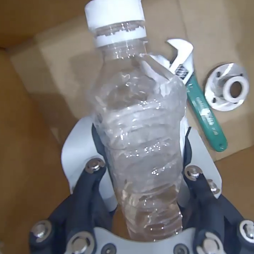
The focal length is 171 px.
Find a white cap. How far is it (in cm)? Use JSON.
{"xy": [115, 12], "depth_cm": 8.0}
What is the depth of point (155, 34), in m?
0.173
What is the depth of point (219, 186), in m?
0.090
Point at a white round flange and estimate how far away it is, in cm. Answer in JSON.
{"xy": [227, 87], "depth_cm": 19.3}
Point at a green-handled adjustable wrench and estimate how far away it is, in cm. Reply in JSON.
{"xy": [203, 109], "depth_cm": 20.7}
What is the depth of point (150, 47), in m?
0.176
